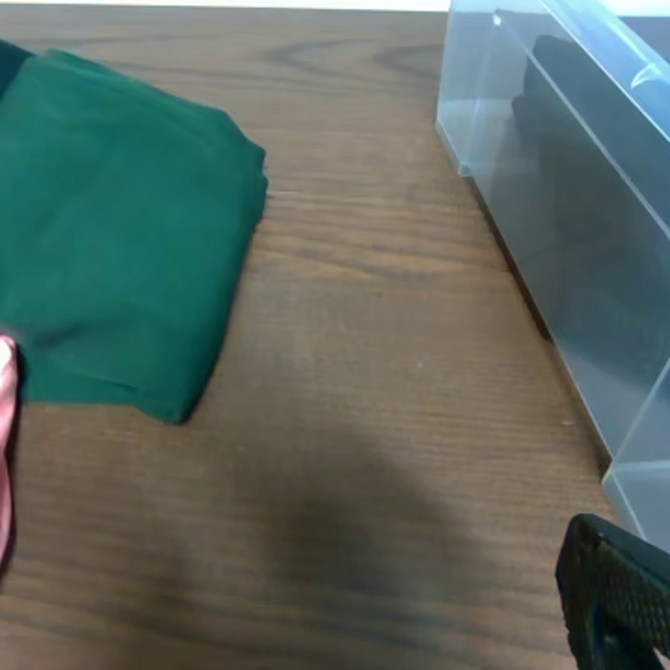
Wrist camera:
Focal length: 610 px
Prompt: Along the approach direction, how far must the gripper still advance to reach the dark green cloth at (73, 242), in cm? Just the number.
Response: 15.9

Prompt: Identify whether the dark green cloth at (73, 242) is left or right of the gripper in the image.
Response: left

